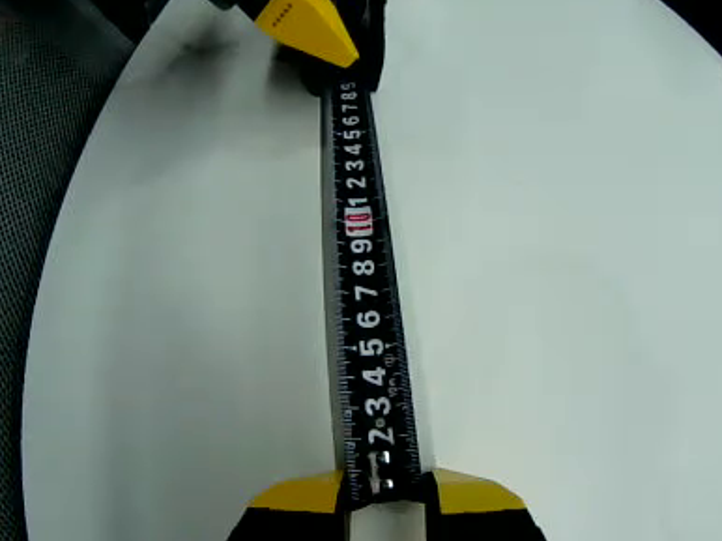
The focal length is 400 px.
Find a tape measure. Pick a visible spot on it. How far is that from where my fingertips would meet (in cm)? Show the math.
Where the fingertips would meet: pixel (387, 467), depth ≈ 12.5 cm
Tape measure: pixel (373, 395), depth ≈ 12.2 cm
Forward = object depth − fingertip depth = 12.2 − 12.5 = -0.3 cm
Right of the fingertips ≈ -0.5 cm
Down from the fingertips ≈ -2.7 cm
Total distance = √(forward² + right² + down²) = √((-0.3)² + (-0.5)² + (-2.7)²) = 2.8 cm
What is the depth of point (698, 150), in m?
0.19
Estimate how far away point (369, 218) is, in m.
0.15
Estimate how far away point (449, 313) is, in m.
0.15
